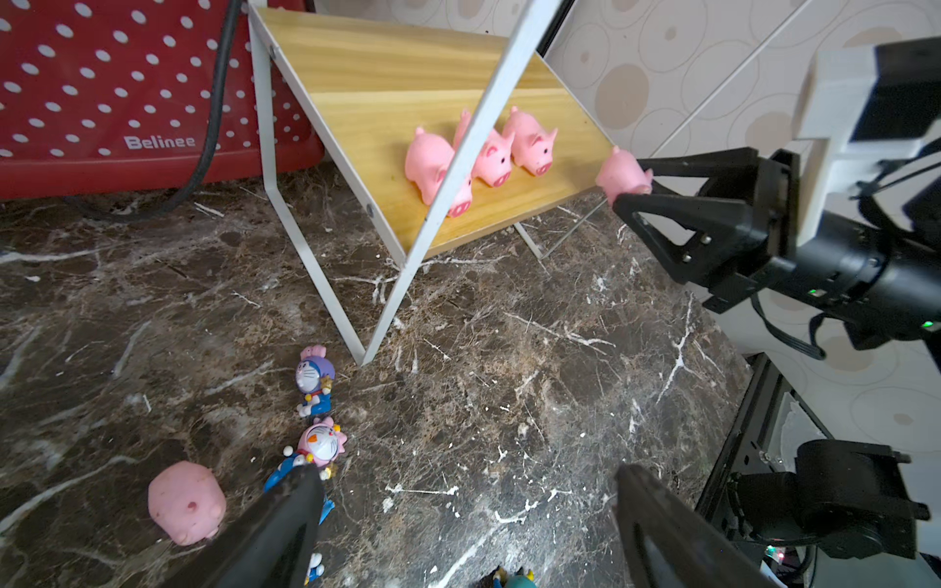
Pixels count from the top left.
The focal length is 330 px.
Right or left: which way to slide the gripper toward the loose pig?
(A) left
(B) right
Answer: A
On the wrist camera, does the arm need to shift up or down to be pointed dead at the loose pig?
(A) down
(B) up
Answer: A
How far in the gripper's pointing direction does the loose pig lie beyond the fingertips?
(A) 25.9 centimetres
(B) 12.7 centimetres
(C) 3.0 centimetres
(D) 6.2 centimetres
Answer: D
